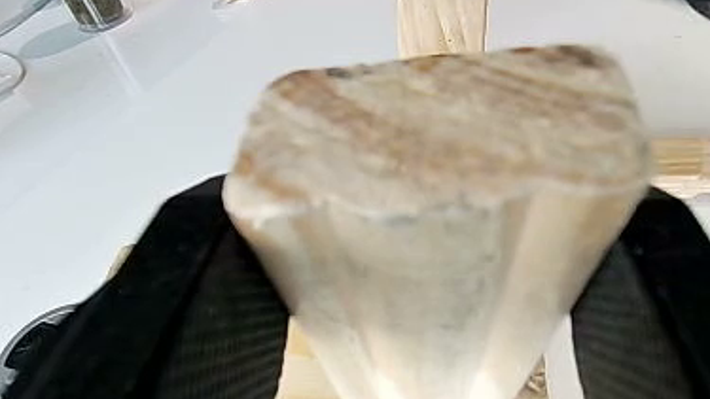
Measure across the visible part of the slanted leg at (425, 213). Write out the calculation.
True size ≈ 5.0 cm
Edges: (254, 105), (570, 305)
Apparent size = √((570 − 254)² + (305 − 105)²) = 374 px
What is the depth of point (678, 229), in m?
0.069
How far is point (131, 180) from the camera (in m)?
0.411
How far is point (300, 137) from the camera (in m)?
0.069
